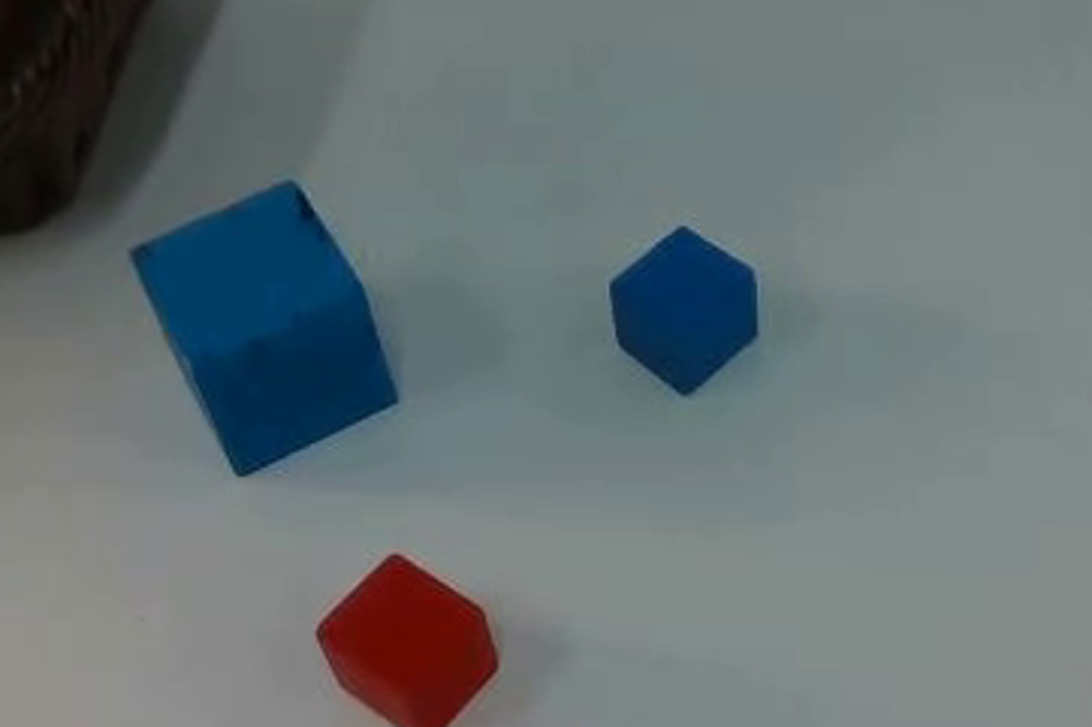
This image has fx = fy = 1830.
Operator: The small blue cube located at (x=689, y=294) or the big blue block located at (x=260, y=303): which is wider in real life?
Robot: The big blue block
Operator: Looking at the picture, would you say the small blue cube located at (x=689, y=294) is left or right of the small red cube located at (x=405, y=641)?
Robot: Right
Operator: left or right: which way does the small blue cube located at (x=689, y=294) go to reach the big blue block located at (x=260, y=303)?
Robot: Left
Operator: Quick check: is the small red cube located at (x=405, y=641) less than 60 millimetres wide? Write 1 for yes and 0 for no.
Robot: 1
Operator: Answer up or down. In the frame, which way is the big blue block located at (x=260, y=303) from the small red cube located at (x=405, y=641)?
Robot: Up
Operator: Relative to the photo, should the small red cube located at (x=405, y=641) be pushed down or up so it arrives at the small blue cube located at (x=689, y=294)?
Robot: Up
